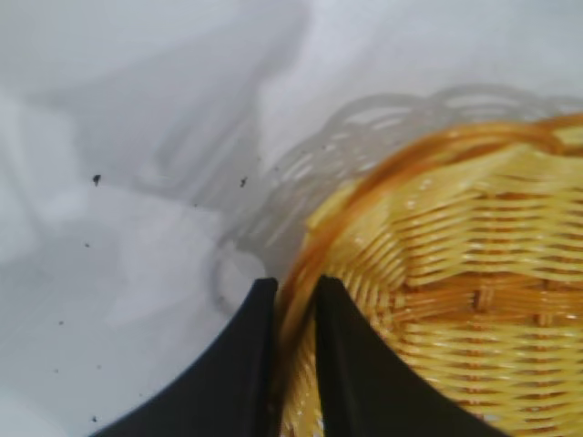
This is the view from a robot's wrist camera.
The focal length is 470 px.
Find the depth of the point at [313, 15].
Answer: Depth: 115 mm.
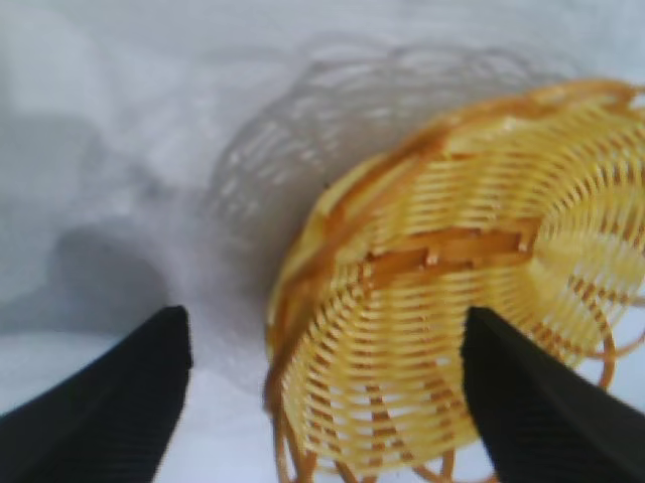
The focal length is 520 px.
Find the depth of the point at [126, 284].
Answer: Depth: 128 mm.
